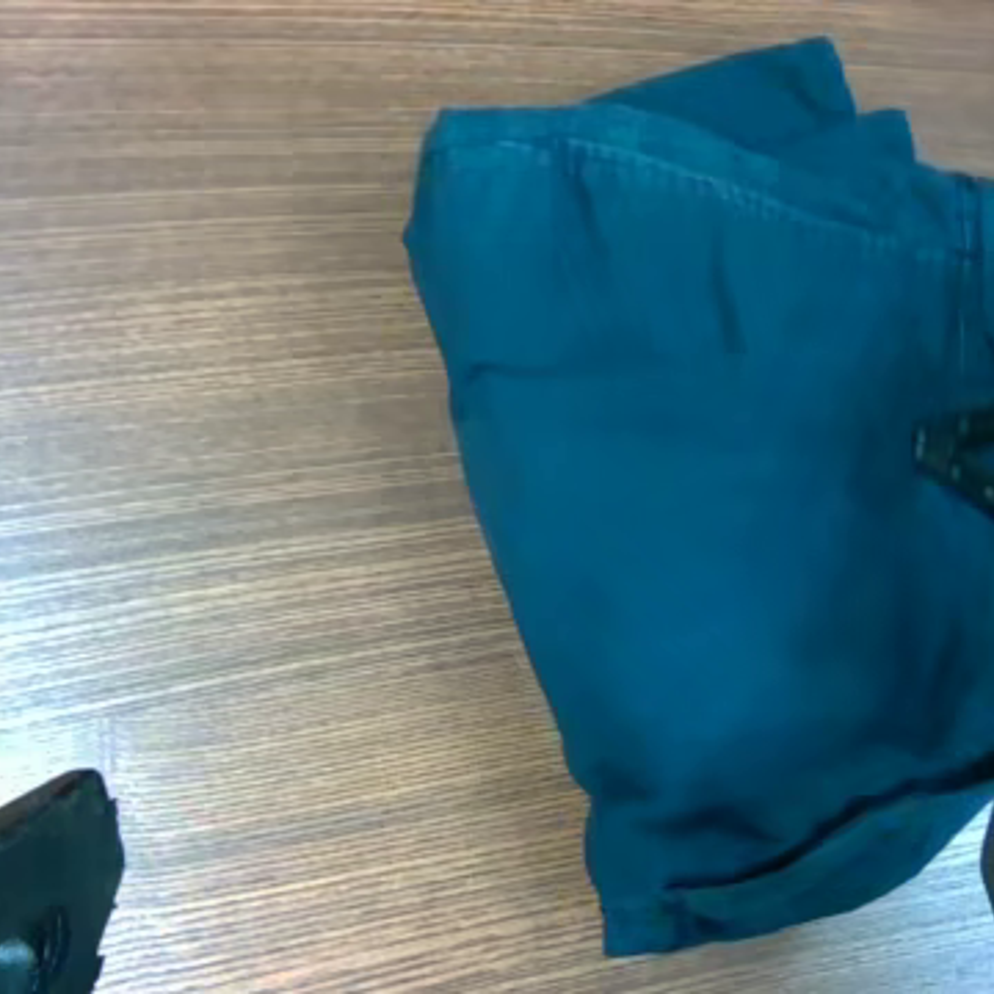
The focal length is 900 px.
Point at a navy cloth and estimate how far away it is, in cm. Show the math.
Pixel: (727, 291)
Edges: (680, 72), (913, 873)
Apparent size = √((913 − 680)² + (873 − 72)²) = 834 px
True size ≈ 32.3 cm
Distance from the camera = focal length × true size / apparent size = 900 × 32.3 / 834 = 34.9 cm
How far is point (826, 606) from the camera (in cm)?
32.8
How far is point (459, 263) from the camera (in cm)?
31.7
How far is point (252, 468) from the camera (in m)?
0.314
